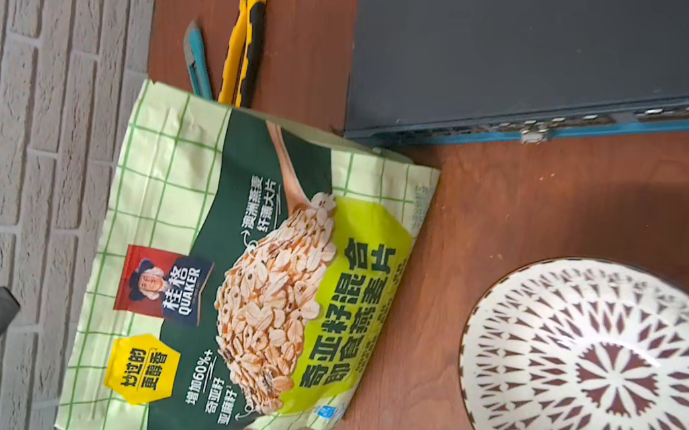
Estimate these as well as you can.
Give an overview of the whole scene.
A reddish-brown wooden surface holds a bag of Quaker oats with Chinese text, a white round dish with a dark red petal pattern, and a large dark object with a blue edge. A teal tool and a yellow and black one lie beyond the bag. A grey brick-patterned surface fills the left side of the view.

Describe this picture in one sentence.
A green and cream Quaker oatmeal bag lies on a wooden surface near a patterned round dish, a dark flat object and some tools.

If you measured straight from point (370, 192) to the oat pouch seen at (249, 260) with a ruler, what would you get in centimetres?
8.9

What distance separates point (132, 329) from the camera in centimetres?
24.4

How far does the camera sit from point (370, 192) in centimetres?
29.6

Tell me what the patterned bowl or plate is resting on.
A reddish-brown wooden surface.

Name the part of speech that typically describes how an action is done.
An adverb typically describes how an action is done.

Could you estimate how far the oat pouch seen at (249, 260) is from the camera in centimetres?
26.3

